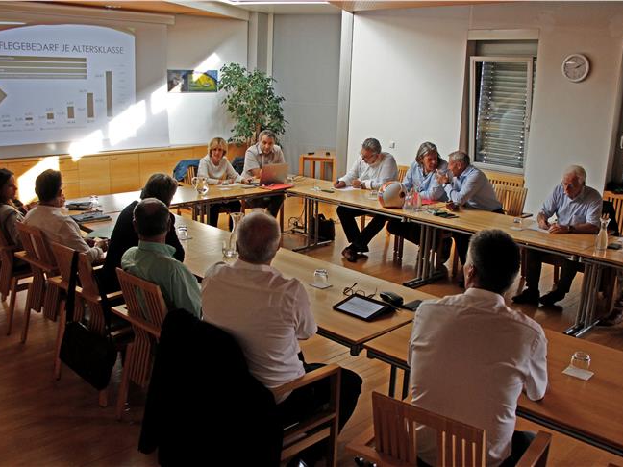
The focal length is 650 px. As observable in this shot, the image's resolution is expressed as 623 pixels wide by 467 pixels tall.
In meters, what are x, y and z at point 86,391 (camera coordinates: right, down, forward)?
(-1.35, 0.95, 3.92)

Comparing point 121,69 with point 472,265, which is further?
point 121,69

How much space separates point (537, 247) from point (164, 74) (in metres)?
6.97

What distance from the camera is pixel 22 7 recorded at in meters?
8.38

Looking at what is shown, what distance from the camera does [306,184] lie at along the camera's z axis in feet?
24.2

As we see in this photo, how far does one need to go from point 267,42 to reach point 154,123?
2.44 metres

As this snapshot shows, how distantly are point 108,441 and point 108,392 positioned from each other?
53 cm

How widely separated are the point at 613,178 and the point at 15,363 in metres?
6.26

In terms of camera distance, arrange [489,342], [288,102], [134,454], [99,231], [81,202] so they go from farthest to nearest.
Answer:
[288,102] → [81,202] → [99,231] → [134,454] → [489,342]

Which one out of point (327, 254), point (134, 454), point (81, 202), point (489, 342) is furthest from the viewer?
point (327, 254)

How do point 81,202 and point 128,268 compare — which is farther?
point 81,202

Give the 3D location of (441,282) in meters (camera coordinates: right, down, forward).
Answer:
(1.27, 0.48, 6.27)

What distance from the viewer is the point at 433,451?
230 cm

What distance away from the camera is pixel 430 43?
8.42 meters

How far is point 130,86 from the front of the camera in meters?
9.70

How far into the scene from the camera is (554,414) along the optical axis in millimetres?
2321

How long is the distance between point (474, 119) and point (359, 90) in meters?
1.86

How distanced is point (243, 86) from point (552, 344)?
8.21m

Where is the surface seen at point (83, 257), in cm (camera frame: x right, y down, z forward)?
(-128, 13, 367)

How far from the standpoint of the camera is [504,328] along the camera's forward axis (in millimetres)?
2124

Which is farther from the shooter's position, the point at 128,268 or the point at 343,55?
the point at 343,55

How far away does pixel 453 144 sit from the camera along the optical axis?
27.2 ft

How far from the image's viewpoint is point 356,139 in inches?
371
